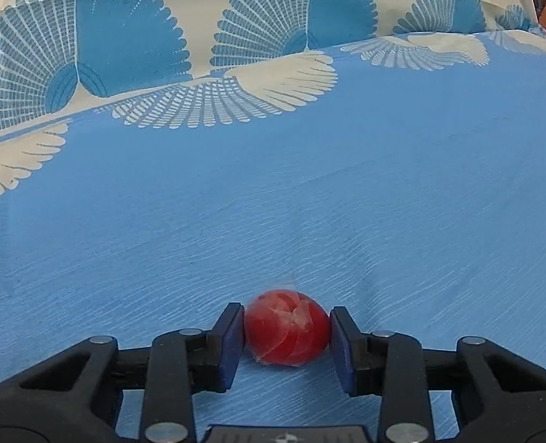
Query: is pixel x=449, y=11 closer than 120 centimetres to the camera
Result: Yes
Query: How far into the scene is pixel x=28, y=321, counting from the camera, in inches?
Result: 6.5 inches
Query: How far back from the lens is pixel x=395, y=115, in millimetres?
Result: 328 millimetres
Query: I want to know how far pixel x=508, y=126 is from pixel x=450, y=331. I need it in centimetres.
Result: 24.6 centimetres
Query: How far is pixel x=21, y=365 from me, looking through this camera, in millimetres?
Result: 145 millimetres
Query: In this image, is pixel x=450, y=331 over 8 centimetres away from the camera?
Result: Yes
